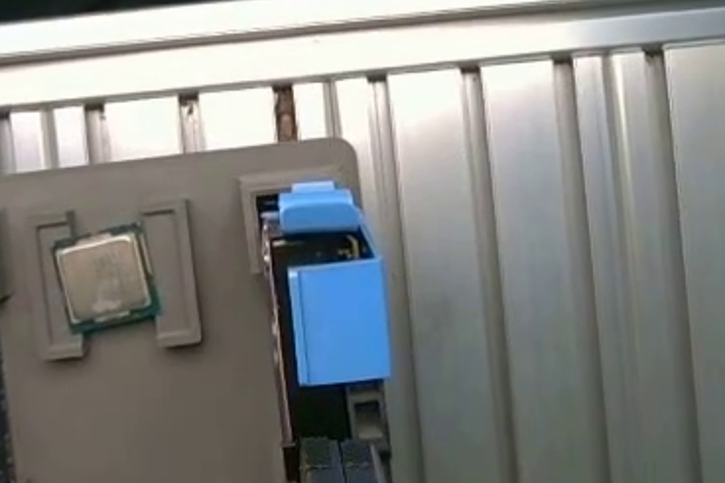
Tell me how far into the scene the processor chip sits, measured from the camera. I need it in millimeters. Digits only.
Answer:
307
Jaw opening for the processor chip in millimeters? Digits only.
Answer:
34
